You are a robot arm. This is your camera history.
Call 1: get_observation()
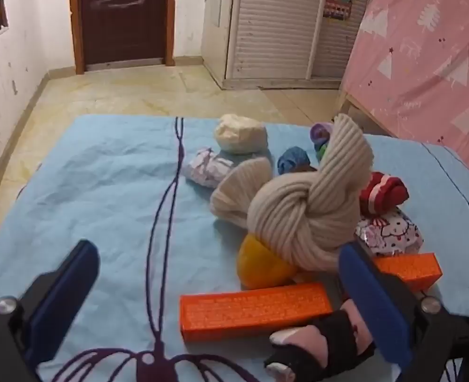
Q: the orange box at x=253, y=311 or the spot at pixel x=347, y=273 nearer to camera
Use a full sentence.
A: When the orange box at x=253, y=311 and the spot at pixel x=347, y=273 are compared by distance to the camera, the closer is the spot at pixel x=347, y=273.
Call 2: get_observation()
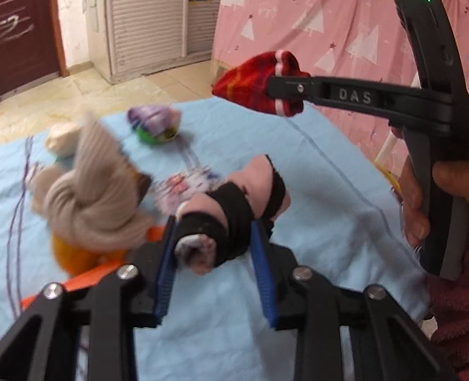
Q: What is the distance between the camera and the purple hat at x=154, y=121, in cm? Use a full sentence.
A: The camera sees the purple hat at x=154, y=121 at a depth of 26.3cm.
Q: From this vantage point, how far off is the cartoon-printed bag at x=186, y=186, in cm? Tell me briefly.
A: The cartoon-printed bag at x=186, y=186 sits 21.1cm from the camera.
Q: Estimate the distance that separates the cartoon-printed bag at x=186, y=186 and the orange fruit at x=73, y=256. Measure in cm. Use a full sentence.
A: Measured in 3D, the distance from the cartoon-printed bag at x=186, y=186 to the orange fruit at x=73, y=256 is 10.9cm.
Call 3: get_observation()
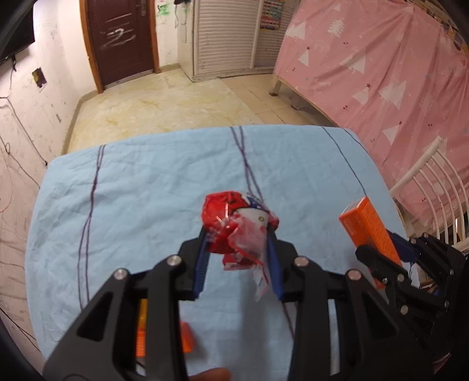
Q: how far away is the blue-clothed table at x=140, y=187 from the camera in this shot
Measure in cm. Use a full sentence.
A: The blue-clothed table at x=140, y=187 lies at roughly 18.7cm from the camera.
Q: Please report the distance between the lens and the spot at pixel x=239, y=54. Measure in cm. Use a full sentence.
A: From the lens, the spot at pixel x=239, y=54 is about 171.5cm away.
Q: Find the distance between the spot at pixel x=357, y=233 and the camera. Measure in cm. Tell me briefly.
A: The spot at pixel x=357, y=233 is at a depth of 12.1cm.
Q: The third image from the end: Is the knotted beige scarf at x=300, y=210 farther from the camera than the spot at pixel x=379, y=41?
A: nope
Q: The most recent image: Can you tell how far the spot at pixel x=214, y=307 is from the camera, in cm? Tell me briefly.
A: The depth at the spot at pixel x=214, y=307 is 13.2cm.
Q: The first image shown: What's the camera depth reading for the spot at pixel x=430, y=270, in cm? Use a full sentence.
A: The estimated depth of the spot at pixel x=430, y=270 from the camera is 18.9cm.
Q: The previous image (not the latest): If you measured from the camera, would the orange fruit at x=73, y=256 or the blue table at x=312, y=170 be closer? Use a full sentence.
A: Of the orange fruit at x=73, y=256 and the blue table at x=312, y=170, the camera is closer to the orange fruit.
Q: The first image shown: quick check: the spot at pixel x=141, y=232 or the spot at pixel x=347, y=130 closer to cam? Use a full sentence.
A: Comparing the spot at pixel x=141, y=232 with the spot at pixel x=347, y=130, the nearer to the camera is the spot at pixel x=347, y=130.
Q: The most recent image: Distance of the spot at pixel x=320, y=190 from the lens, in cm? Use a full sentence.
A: The distance between the lens and the spot at pixel x=320, y=190 is 21.3cm.
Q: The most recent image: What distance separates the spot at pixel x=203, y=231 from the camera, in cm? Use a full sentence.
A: The estimated depth of the spot at pixel x=203, y=231 from the camera is 9.9cm.
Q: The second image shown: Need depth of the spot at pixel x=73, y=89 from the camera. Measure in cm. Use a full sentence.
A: From the lens, the spot at pixel x=73, y=89 is about 174.0cm away.
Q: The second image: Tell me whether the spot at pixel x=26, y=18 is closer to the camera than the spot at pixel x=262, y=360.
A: nope
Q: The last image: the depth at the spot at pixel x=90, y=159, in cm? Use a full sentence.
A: Seen from the camera, the spot at pixel x=90, y=159 lies at a depth of 20.0cm.
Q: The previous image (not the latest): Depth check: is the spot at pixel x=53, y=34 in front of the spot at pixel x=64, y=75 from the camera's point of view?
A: yep
